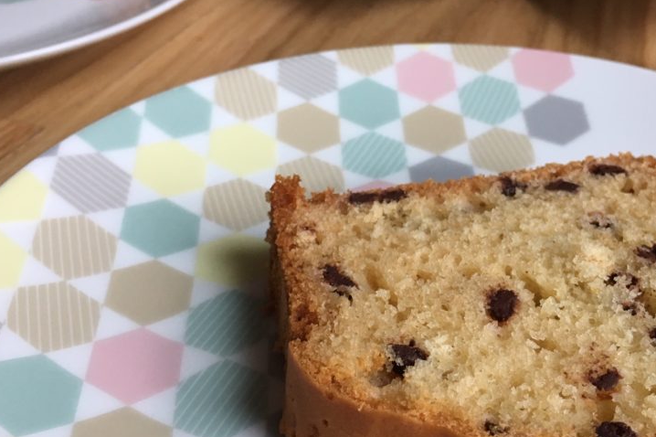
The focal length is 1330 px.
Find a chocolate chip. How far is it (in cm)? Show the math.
Location: (376, 196)
Edge pixels: (346, 198), (407, 195)
Size in pixels = √((407 - 346)² + (198 - 195)²) = 61 px
Actual size ≈ 1.1 cm
Depth = focal length · actual size / size in pixels = 1330 · 1.1 / 61 = 24.0 cm
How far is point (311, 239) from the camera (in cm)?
23.0
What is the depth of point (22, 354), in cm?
21.4
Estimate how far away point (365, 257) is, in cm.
22.9
